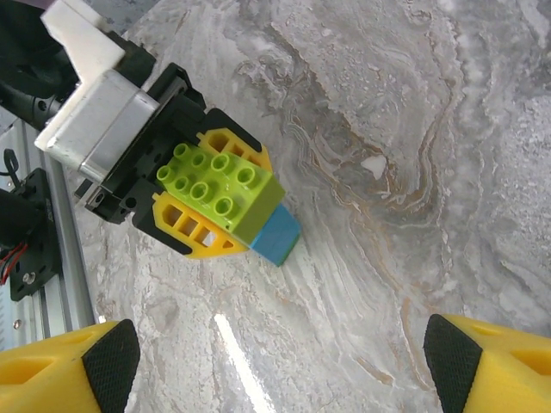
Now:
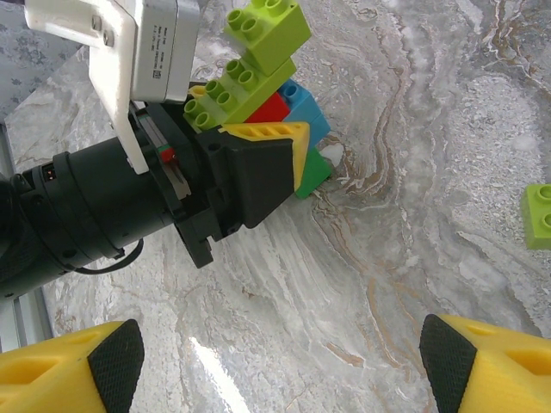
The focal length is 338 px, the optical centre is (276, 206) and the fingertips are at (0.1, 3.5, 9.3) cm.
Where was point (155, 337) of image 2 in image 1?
[190, 331]
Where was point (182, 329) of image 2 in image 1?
[216, 326]
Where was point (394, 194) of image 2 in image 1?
[436, 214]
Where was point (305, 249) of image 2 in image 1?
[340, 261]
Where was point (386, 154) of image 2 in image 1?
[431, 171]
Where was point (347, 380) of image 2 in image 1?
[375, 396]
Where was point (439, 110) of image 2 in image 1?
[491, 129]
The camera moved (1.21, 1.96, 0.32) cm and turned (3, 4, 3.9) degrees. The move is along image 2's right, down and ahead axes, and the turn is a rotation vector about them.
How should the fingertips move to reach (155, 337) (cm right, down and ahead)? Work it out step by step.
Same point in image 1: (190, 331)
Lens distortion: small
Without the rotation = (190, 331) rotated by (-3, -4, -3.9) degrees = (172, 361)
Disparity in y = 361 - 337 = 24 px
Pixels from centre = 361 - 206 = 155 px
Depth = (focal length × move down - pixels from centre × move ahead) / disparity = (338 × 1.96 - 155 × 0.32) / 24 = (662.48 - 49.6) / 24 = 612.88 / 24 = 25.5 cm
Right of the camera ≈ -9.3 cm
Down from the camera ≈ 10.0 cm
From the fingertips = (right, down, depth) - fingertips = (-9.3, 10.0, 25.5) - (0.1, 3.5, 9.3) = (-9.4, 6.5, 16.2) cm
If I closed now, would that point be between the fingertips? no
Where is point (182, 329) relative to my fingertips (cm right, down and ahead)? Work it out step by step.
Same point in image 1: (216, 326)
Lens distortion: small
Without the rotation = (216, 326) rotated by (-3, -4, -3.9) degrees = (199, 353)
Disparity in y = 353 - 329 = 24 px
Pixels from centre = 353 - 206 = 147 px
Depth = (focal length × move down - pixels from centre × move ahead) / disparity = (338 × 1.96 - 147 × 0.32) / 24 = (662.48 - 47.04) / 24 = 615.44 / 24 = 25.6 cm
Right of the camera = (x - centre x) × depth / focal length = (182 - 276) × 25.6 / 338 = -7.1 cm
Down from the camera = (y - centre y) × depth / focal length = (329 - 206) × 25.6 / 338 = 9.3 cm
From the fingertips = (right, down, depth) - fingertips = (-7.1, 9.3, 25.6) - (0.1, 3.5, 9.3) = (-7.2, 5.8, 16.3) cm
If I closed now, would that point be between the fingertips? no
